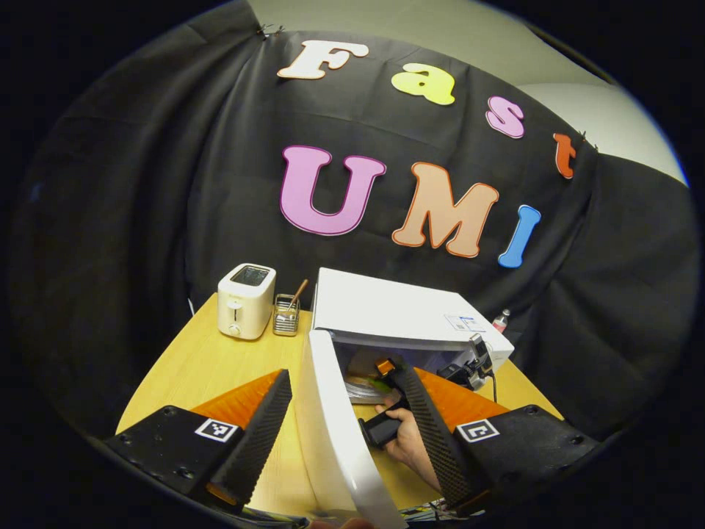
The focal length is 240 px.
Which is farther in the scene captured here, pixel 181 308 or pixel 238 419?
pixel 181 308

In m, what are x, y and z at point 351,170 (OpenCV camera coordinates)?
(-0.003, -0.312, 0.635)

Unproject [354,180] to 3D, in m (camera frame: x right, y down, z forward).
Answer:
(0.006, -0.278, 0.646)

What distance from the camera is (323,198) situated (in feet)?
2.192

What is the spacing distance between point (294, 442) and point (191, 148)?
864 mm

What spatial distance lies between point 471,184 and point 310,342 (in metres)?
0.726

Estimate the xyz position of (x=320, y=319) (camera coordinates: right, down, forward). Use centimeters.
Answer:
(-4.7, 9.2, 33.2)

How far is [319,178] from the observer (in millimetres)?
647

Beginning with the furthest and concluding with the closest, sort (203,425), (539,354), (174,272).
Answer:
(539,354)
(174,272)
(203,425)

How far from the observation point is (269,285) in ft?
1.908

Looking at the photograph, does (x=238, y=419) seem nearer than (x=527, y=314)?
Yes

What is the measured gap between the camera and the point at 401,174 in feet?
2.125

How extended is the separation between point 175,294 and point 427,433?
2.846 ft

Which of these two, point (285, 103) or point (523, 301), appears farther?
point (523, 301)

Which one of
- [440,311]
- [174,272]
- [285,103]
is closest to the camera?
[440,311]

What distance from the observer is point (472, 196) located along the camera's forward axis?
2.221ft

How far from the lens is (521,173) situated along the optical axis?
67.1 cm

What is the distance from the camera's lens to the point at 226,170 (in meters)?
0.598

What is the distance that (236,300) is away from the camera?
0.490 meters

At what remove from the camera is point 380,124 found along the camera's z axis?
23.36 inches

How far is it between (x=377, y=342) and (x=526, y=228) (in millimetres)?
829

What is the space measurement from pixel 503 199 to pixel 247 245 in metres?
0.905

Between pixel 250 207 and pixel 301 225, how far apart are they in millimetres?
176
